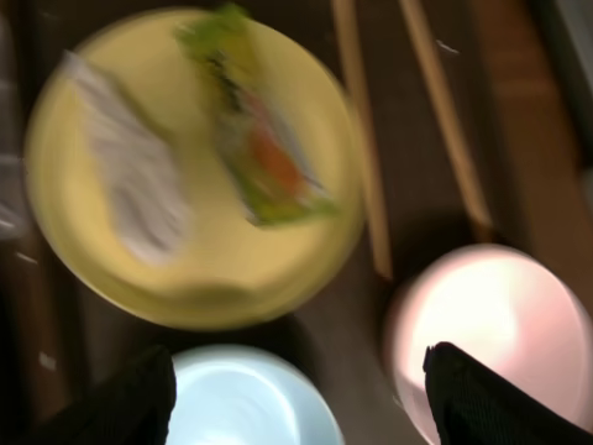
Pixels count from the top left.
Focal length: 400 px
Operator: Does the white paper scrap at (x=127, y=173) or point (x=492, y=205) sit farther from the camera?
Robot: point (x=492, y=205)
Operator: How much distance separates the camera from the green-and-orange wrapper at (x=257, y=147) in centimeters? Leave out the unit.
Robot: 24.5
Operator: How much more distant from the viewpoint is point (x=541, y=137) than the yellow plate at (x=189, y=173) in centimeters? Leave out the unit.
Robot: 5.4
